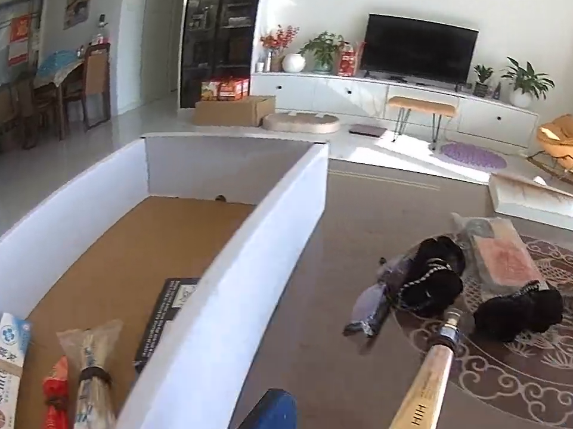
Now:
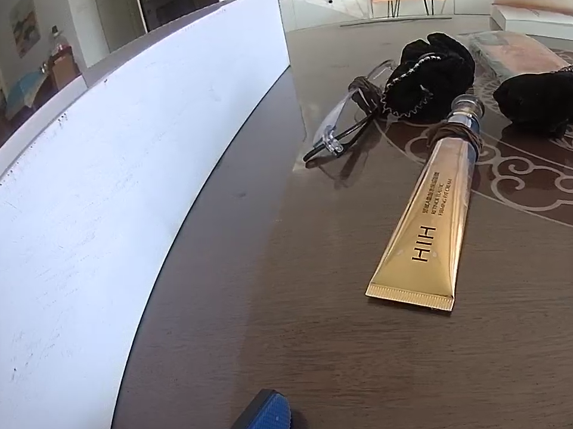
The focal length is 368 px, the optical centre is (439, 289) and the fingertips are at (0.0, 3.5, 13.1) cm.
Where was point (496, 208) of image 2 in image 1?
[460, 394]
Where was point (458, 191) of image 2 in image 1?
[441, 385]
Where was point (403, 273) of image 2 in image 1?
out of view
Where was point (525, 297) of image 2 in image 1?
out of view
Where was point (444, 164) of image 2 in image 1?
[436, 365]
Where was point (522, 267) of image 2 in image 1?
out of view
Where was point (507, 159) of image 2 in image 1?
[472, 358]
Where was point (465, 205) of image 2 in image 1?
[443, 392]
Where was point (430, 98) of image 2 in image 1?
[431, 302]
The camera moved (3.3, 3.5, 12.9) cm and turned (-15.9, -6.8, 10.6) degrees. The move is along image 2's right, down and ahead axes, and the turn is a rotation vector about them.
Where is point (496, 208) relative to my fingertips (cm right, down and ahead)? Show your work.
In image 1: (460, 394)
Lens distortion: too large to triangulate
Depth ≈ 17.3 cm
Right of the camera ≈ 2.8 cm
Down from the camera ≈ -3.9 cm
Offset = (right, down, depth) - fingertips = (2.8, -3.9, 17.3) - (0.0, 3.5, 13.1) = (2.8, -7.4, 4.2) cm
Would the fingertips close on that exact spot? no
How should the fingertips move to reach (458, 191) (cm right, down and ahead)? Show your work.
In image 1: (441, 385)
Lens distortion: too large to triangulate
Depth ≈ 15.9 cm
Right of the camera ≈ 0.8 cm
Down from the camera ≈ -4.4 cm
Offset = (right, down, depth) - fingertips = (0.8, -4.4, 15.9) - (0.0, 3.5, 13.1) = (0.8, -7.9, 2.8) cm
Would the fingertips close on that exact spot? no
